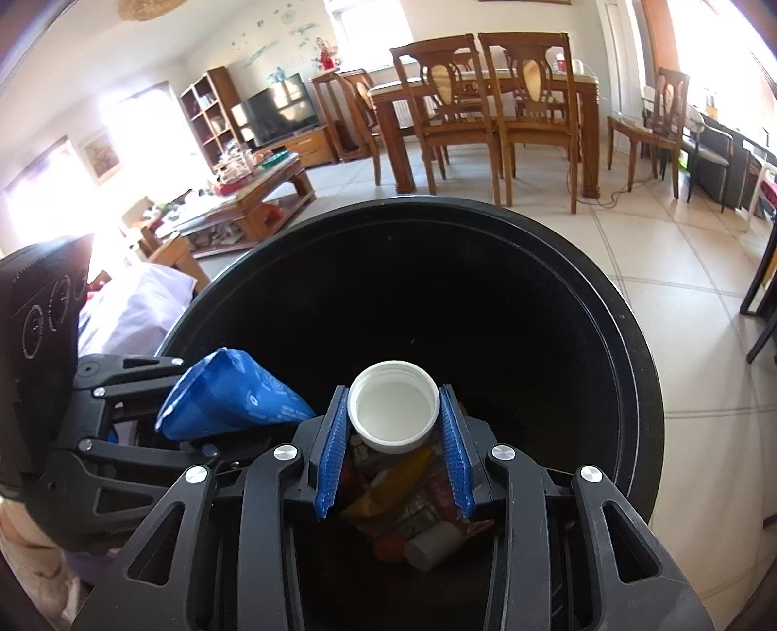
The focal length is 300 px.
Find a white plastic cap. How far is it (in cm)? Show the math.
Position in the image: (394, 406)
Endpoints: (393, 360), (393, 454)
Size in the image = 454 - 360 = 94 px
Actual size ≈ 3.7 cm
Depth = focal length × actual size / size in the image = 300 × 3.7 / 94 = 11.8 cm
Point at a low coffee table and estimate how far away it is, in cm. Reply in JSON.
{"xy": [243, 204], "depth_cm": 165.9}
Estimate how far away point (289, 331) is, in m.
0.245
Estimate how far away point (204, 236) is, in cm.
219.8
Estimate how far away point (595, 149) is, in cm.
124.9
